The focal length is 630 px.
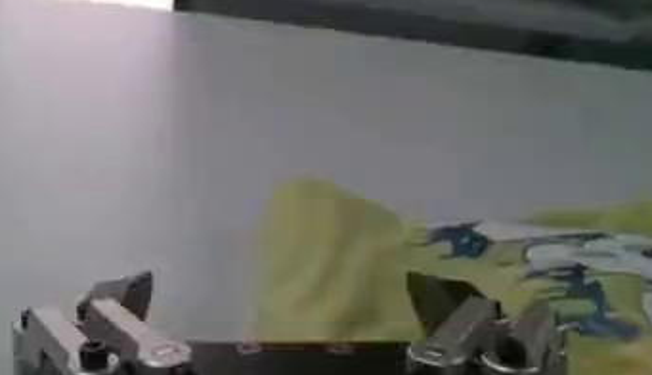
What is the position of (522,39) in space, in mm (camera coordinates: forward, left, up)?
(1637, -491, 377)

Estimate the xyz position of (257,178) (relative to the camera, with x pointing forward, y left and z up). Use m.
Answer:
(0.360, 0.040, 0.005)

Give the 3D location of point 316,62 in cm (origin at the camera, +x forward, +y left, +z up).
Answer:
(55.8, 1.0, 11.2)

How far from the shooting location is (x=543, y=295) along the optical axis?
319mm

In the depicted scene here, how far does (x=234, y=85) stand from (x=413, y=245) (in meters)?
0.213

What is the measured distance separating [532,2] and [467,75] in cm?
83.3

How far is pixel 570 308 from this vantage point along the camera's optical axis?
1.030 feet

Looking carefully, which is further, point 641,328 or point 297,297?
point 641,328

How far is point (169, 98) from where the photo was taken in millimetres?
433

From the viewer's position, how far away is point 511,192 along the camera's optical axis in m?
0.411

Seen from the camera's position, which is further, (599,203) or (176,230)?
(599,203)

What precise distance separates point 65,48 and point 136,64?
62 mm

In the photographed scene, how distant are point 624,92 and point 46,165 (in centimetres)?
55.8

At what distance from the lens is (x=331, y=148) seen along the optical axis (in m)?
0.414

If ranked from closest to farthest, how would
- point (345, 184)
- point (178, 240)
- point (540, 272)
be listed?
point (178, 240)
point (540, 272)
point (345, 184)

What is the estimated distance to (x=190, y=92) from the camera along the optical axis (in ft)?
1.465

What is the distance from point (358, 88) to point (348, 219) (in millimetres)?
209

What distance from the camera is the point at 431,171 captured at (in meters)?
0.415

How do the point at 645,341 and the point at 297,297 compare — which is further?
the point at 645,341

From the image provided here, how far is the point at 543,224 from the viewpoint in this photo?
0.381m

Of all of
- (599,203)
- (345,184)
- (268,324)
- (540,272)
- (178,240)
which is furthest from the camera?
(599,203)

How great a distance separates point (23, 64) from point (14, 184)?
0.171 metres

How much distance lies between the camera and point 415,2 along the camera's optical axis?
1.203m
